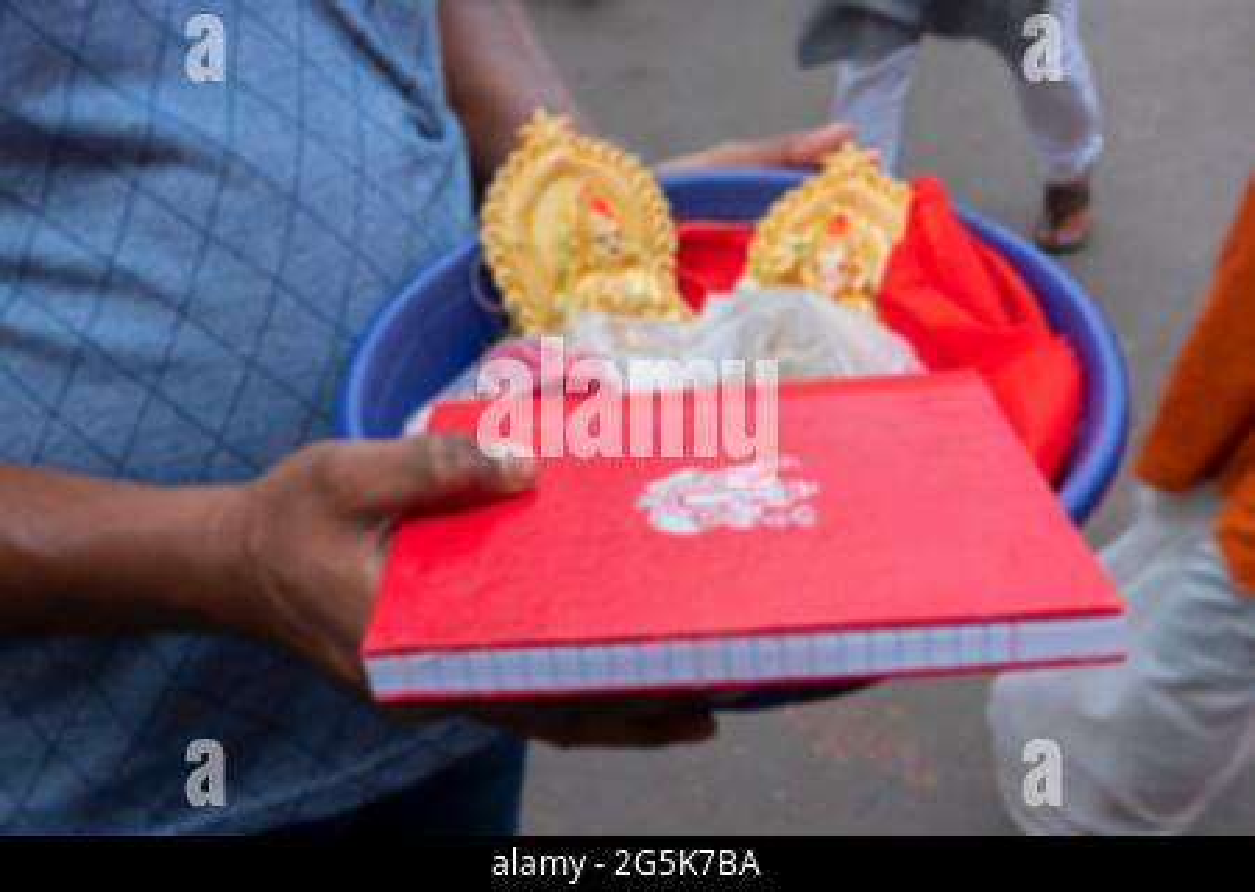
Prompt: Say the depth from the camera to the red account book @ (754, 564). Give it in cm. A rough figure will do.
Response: 83

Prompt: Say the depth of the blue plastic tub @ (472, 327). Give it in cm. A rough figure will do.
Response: 115

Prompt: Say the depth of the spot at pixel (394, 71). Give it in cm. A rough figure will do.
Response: 103

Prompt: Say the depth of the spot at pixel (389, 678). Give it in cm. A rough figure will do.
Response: 81

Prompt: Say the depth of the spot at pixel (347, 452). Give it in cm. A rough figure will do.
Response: 86

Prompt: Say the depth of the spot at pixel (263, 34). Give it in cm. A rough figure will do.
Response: 97

